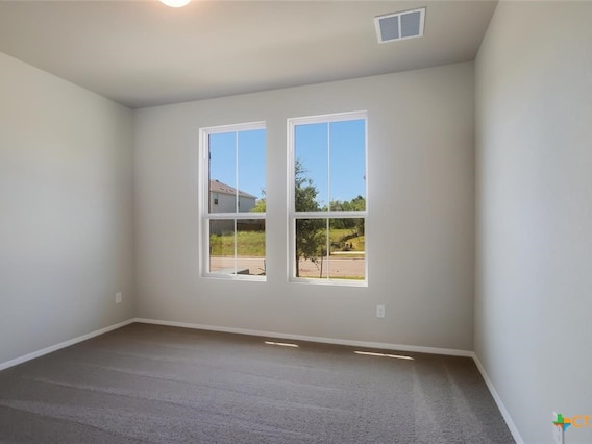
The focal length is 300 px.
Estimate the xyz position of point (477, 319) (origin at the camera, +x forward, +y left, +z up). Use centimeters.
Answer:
(270, -166, -89)

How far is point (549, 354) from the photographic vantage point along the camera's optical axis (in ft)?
4.39

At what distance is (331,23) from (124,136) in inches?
123

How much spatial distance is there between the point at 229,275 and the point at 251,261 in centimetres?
36

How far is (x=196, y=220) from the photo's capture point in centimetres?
391

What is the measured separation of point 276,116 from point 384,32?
1483 millimetres

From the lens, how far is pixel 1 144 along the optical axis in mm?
2850

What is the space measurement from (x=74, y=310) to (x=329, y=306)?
2.82 m

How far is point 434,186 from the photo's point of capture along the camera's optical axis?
297 cm

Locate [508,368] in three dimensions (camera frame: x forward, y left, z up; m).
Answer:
(1.91, -1.37, -0.95)

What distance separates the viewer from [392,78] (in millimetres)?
3097

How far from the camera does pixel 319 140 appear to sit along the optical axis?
3489mm

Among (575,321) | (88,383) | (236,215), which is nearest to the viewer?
(575,321)

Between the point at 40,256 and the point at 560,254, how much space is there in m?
4.14

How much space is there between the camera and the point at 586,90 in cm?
106

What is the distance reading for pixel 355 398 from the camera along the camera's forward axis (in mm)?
2233

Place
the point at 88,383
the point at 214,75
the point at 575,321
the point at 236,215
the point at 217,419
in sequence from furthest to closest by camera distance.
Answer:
the point at 236,215 > the point at 214,75 > the point at 88,383 > the point at 217,419 > the point at 575,321

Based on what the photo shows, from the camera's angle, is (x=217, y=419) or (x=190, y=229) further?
(x=190, y=229)

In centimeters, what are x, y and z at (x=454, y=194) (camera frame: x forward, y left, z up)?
(290, -156, 27)

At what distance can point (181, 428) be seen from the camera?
1959 millimetres

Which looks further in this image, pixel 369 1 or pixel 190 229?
pixel 190 229

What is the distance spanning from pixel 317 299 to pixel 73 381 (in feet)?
7.41

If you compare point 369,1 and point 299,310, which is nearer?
point 369,1
